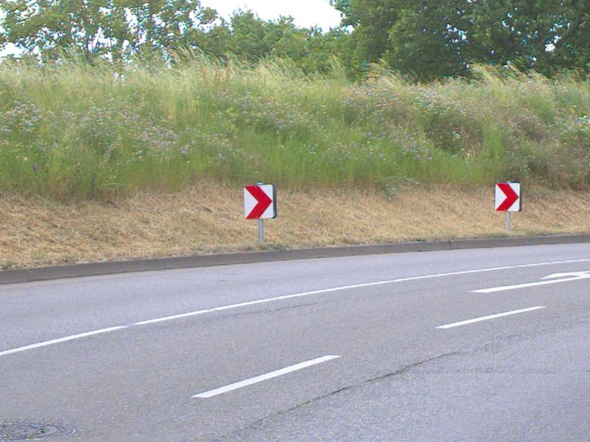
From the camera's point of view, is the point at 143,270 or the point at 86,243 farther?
the point at 86,243

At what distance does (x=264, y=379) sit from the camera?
1456cm

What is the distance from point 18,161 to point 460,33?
40.7m

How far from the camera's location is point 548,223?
4050 centimetres

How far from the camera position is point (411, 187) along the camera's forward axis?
3877 centimetres

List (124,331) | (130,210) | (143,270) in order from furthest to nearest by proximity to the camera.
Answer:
(130,210) > (143,270) > (124,331)

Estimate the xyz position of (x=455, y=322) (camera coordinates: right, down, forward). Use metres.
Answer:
(1.48, 0.93, 19.56)

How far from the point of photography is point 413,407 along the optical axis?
42.7 feet

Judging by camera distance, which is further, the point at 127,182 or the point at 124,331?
the point at 127,182

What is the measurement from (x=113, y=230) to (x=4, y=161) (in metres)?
1.86

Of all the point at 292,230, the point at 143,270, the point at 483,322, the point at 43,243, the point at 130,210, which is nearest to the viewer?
the point at 483,322

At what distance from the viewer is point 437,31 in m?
68.3

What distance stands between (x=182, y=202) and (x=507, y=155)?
34.5 ft

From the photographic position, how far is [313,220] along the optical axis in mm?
35355

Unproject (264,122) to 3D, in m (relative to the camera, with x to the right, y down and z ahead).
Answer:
(-0.55, -1.76, 38.02)

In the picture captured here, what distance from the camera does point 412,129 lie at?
134 ft

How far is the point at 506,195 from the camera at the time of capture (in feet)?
123

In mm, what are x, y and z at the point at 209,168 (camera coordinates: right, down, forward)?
(-1407, -853, 34877)

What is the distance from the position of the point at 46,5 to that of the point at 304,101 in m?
24.9

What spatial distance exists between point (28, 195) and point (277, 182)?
6.45 m

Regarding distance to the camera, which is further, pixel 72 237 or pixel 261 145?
pixel 261 145

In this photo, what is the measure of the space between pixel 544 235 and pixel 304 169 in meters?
4.32

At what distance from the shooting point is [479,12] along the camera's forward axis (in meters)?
70.5
